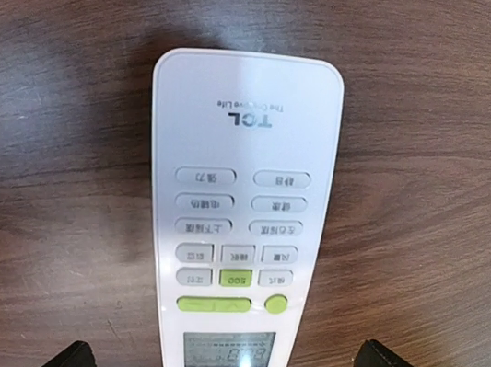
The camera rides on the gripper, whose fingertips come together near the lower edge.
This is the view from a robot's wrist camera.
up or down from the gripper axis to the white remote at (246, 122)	Up.
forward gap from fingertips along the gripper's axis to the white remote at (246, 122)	25 mm.
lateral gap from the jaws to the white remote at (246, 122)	Right 5 mm.
